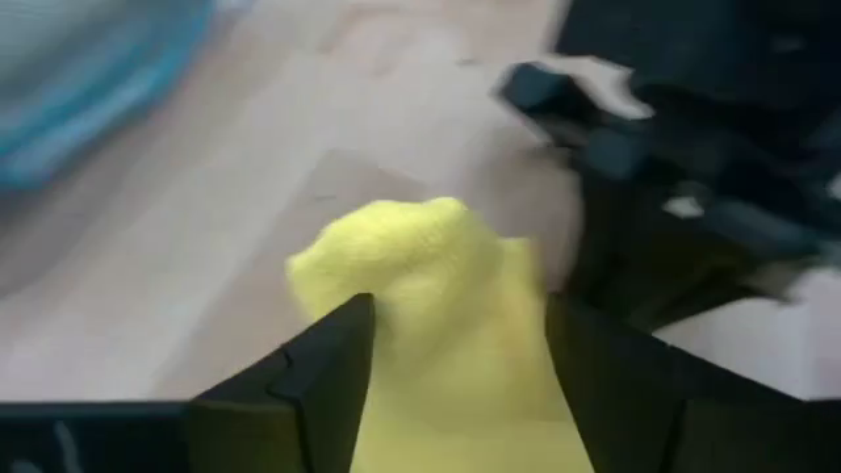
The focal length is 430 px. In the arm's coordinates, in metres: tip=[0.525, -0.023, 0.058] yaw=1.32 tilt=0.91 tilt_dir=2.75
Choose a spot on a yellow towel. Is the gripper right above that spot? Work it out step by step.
Yellow towel: at (440, 284)
Where the gripper would land: (440, 347)
Error right in the image ≈ -0.003 m
Error up in the image ≈ 0.015 m
Image right, in the arm's axes = (cos(yaw), sin(yaw)) = (cos(1.32), sin(1.32)) = (0.248, 0.969)
Image up, in the arm's axes = (-sin(yaw), cos(yaw)) = (-0.969, 0.248)
Move = error right · image right + error up · image up = -0.003 · (0.248, 0.969) + 0.015 · (-0.969, 0.248) = (-0.015, 0.001) m
New position = tip + move = (0.525, -0.023) + (-0.015, 0.001) = (0.510, -0.022) m
Length of the move = √((-0.015)² + 0.001²) = 0.015 m
Lined up (within 0.02 m)? 0.015 < 0.02, so yes
